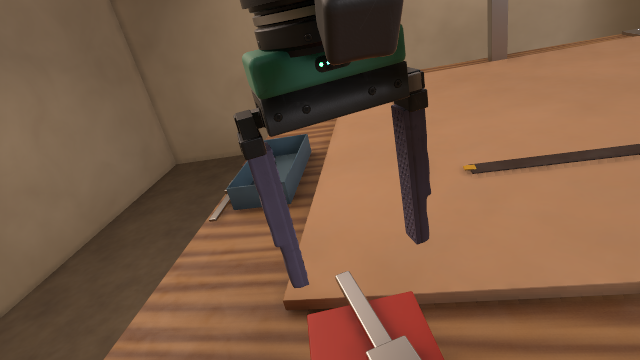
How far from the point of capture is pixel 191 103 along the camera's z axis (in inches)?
121.70

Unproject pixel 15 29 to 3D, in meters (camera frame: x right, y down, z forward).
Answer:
(-1.700, -0.840, 2.046)

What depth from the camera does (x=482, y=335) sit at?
14.62 inches

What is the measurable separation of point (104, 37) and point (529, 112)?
2.92 metres

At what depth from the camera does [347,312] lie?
329mm

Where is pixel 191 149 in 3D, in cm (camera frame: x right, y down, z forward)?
(-115.6, -27.4, 329.4)

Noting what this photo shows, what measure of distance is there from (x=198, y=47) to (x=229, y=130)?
0.70 metres

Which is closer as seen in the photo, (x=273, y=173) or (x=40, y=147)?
(x=273, y=173)

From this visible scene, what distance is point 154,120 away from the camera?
315.0 centimetres

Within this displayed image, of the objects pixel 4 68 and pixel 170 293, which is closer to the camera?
pixel 170 293

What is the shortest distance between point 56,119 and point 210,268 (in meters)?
2.25

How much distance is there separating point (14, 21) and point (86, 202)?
109.8 centimetres

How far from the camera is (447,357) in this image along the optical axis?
0.36 metres

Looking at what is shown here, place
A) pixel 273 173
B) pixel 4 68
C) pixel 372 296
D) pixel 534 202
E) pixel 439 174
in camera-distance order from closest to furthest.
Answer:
pixel 273 173
pixel 372 296
pixel 534 202
pixel 439 174
pixel 4 68

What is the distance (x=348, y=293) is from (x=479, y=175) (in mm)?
390

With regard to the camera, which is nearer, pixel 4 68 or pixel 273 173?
pixel 273 173

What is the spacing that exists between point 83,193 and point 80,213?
0.13 meters

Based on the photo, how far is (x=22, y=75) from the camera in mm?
2053

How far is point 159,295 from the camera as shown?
535 millimetres

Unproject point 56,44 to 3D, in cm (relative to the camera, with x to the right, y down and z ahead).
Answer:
(-164.9, -84.8, 229.2)

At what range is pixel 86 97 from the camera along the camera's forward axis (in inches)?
97.24

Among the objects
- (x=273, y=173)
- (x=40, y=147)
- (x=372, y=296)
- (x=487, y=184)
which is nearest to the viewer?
(x=273, y=173)

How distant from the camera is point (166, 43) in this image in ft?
9.47
